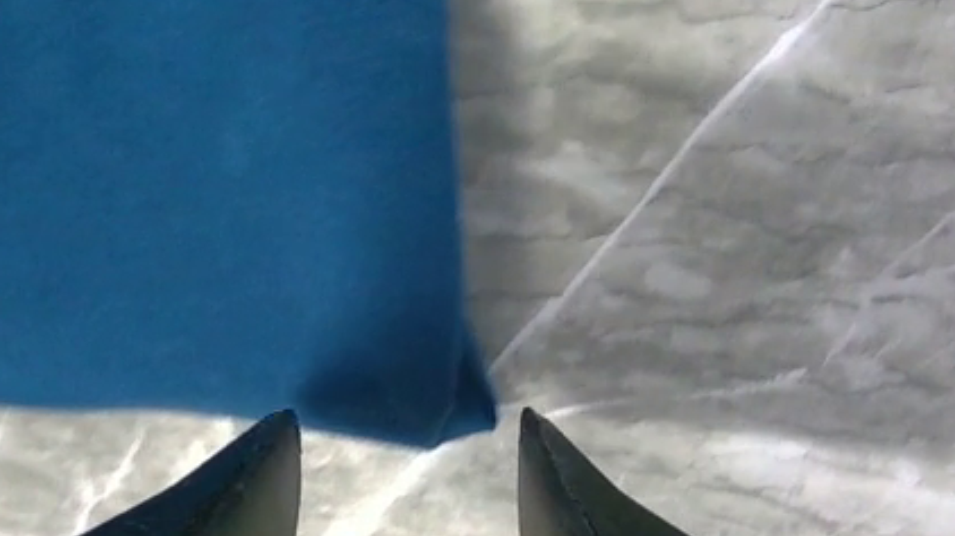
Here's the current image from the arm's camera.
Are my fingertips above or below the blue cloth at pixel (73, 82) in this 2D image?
below
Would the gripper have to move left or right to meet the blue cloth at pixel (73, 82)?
left
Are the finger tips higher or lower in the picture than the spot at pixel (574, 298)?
lower
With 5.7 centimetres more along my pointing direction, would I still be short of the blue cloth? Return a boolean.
false
